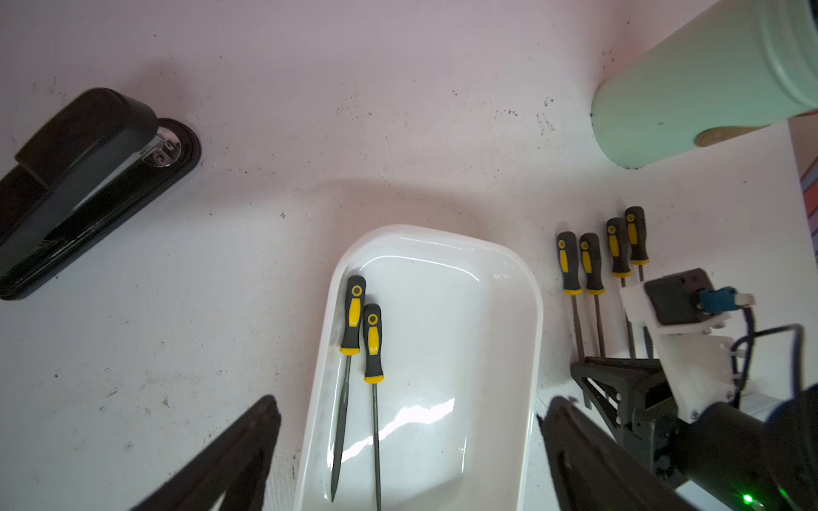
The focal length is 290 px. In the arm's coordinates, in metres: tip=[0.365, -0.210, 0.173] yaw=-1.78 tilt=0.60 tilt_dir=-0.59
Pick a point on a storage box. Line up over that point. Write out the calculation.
Storage box: at (424, 231)
Spot straight below the gripper: (366, 331)
Offset right in the picture ≈ 0.036 m
Offset up in the picture ≈ 0.073 m
Picture right, in the arm's axes = (cos(yaw), sin(yaw)) = (cos(-1.78), sin(-1.78)) = (-0.208, -0.978)
Picture up, in the arm's axes = (-sin(yaw), cos(yaw)) = (0.978, -0.208)
Move = offset right × picture right + offset up × picture up = 0.036 × (-0.208, -0.978) + 0.073 × (0.978, -0.208) = (0.064, -0.050) m
Goal = tip + move = (0.365, -0.210) + (0.064, -0.050) = (0.429, -0.260) m
Distance to move = √(0.064² + (-0.050)²) = 0.081 m
Lined up before the move (within 0.02 m)? 0.081 ≥ 0.02, so no
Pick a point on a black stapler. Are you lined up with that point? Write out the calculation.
Black stapler: at (88, 176)
Spot straight below the gripper: (366, 331)
Offset right in the picture ≈ -0.174 m
Offset up in the picture ≈ 0.100 m
Picture right, in the arm's axes = (cos(yaw), sin(yaw)) = (cos(-1.78), sin(-1.78)) = (-0.208, -0.978)
Picture up, in the arm's axes = (-sin(yaw), cos(yaw)) = (0.978, -0.208)
Move = offset right × picture right + offset up × picture up = -0.174 × (-0.208, -0.978) + 0.100 × (0.978, -0.208) = (0.134, 0.149) m
Goal = tip + move = (0.365, -0.210) + (0.134, 0.149) = (0.499, -0.061) m
Distance to move = √(0.134² + 0.149²) = 0.200 m
Lined up (within 0.02 m)? 0.200 ≥ 0.02, so no
